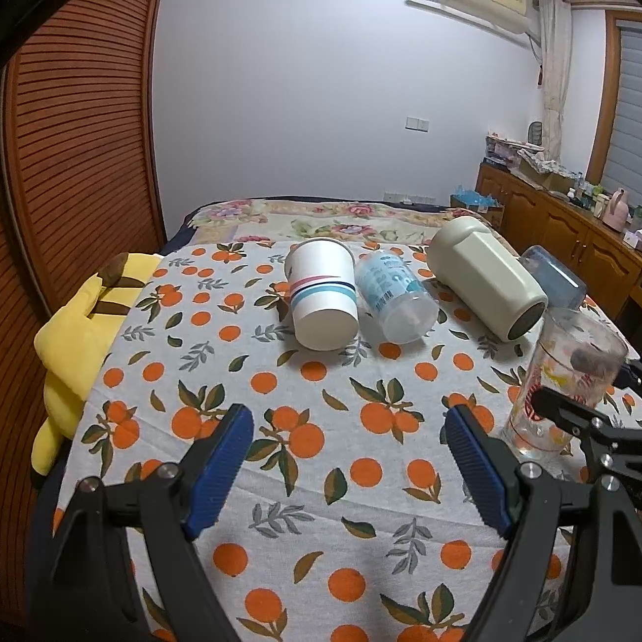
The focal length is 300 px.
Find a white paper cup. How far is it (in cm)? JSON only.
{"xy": [319, 268], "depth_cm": 25.2}
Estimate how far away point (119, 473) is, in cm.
14.5
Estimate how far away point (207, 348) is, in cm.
24.6
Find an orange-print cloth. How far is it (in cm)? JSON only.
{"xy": [349, 529], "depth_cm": 15.1}
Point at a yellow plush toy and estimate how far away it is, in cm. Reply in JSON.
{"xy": [102, 297], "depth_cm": 40.6}
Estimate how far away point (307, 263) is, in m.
0.257
